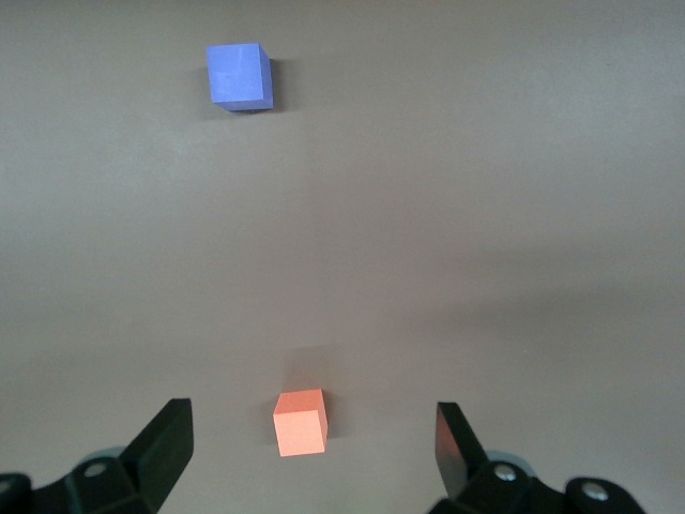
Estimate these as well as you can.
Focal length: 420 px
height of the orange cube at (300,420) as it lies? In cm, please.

6.0 cm

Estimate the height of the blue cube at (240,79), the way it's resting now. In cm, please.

6.5 cm

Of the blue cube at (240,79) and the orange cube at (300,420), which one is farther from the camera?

the orange cube

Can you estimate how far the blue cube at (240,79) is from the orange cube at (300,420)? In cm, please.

42.5 cm

